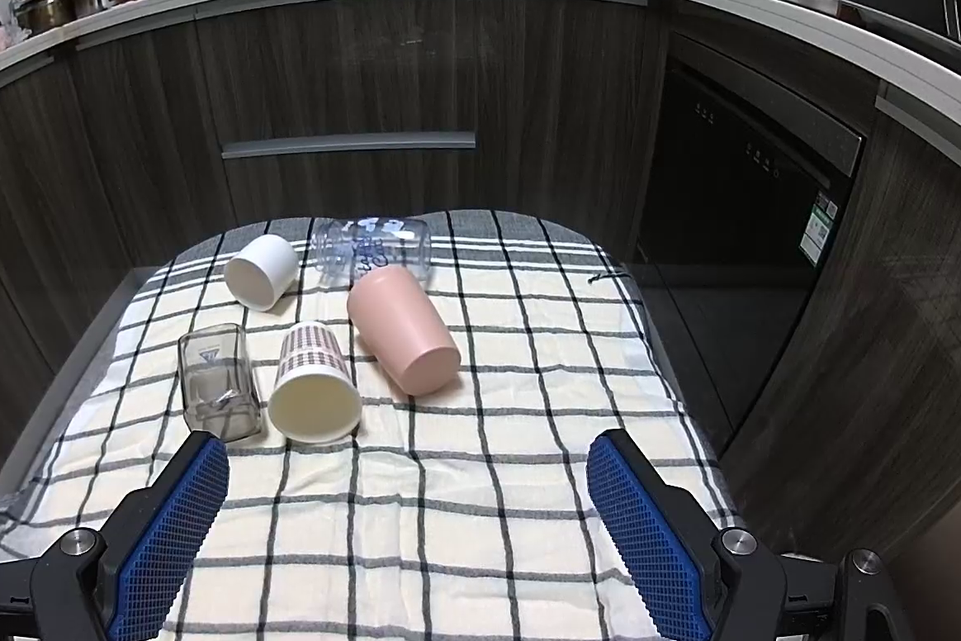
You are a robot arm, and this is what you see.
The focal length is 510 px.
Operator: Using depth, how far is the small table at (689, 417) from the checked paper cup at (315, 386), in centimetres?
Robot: 32.5 centimetres
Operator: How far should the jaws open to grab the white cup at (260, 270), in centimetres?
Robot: 8.5 centimetres
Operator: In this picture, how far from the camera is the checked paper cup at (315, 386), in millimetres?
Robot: 379 millimetres
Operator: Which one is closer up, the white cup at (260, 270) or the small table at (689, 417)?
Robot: The small table
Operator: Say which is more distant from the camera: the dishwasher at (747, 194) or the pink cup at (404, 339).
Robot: The dishwasher
